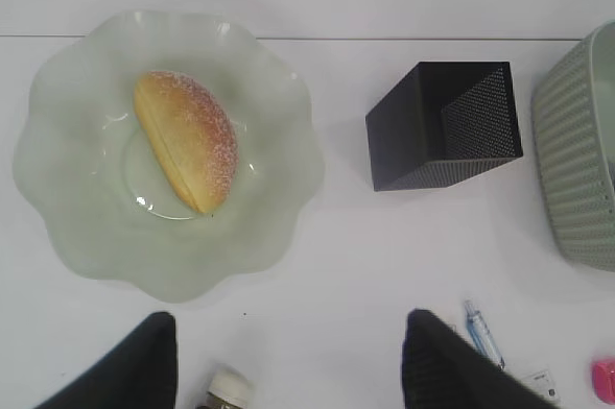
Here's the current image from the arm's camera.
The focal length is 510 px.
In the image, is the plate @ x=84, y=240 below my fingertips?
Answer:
no
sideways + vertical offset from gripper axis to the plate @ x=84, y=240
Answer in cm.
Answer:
left by 14.4, down by 7.8
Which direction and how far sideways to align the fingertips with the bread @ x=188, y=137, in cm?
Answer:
left by 7.1
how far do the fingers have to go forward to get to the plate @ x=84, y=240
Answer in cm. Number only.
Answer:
23.4
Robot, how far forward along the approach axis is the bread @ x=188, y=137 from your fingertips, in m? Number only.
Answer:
0.263
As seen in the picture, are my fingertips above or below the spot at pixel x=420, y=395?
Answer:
above
